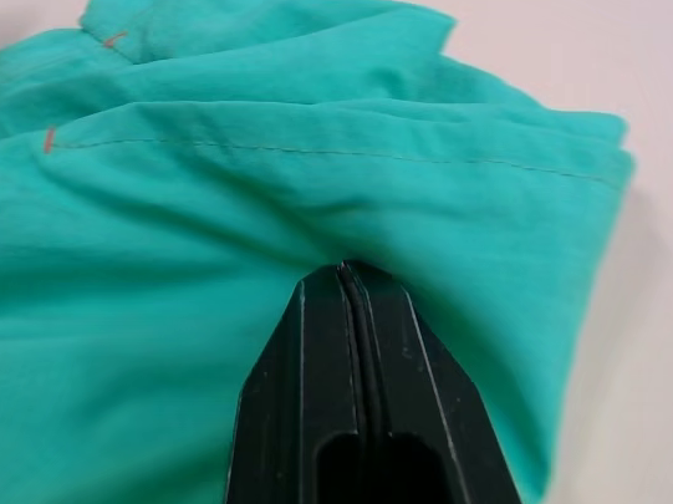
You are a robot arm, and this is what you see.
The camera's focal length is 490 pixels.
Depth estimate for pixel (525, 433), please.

About 3.1 inches.

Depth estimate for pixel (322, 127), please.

About 3.8 inches.

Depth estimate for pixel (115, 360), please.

About 3.4 inches.

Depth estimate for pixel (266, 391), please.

About 2.5 inches.

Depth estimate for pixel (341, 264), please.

About 3.3 inches.

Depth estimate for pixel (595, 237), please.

About 3.7 inches.

